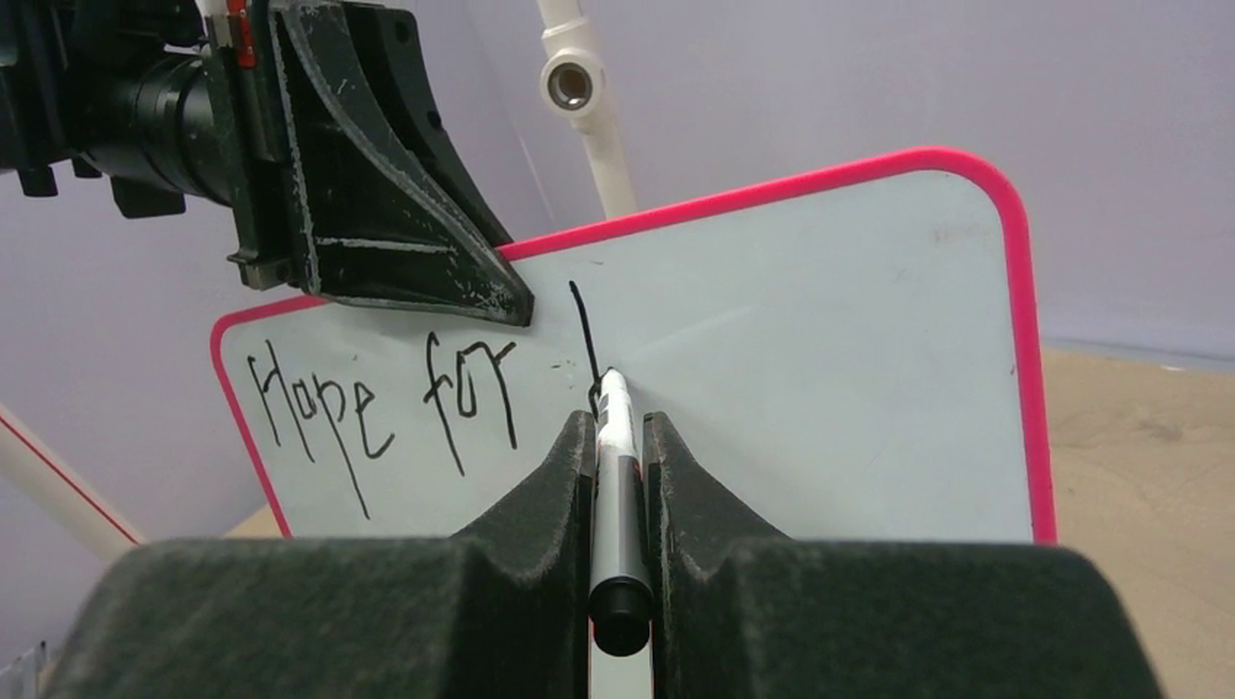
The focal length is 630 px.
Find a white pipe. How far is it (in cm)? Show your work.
Position in the image: (577, 93)
Opposite edges: (561, 113), (612, 98)
Span in the image = √((612 - 561)² + (113 - 98)²) = 53 px
Actual span ≈ 3.4 cm
Depth = focal length × actual span / span in the image = 630 × 3.4 / 53 = 40.4 cm
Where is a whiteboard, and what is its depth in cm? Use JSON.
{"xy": [809, 302], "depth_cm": 18.9}
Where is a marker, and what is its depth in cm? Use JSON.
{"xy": [619, 597], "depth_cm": 8.9}
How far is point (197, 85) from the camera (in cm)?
22.7
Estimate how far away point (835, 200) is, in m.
0.180
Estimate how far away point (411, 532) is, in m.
0.292
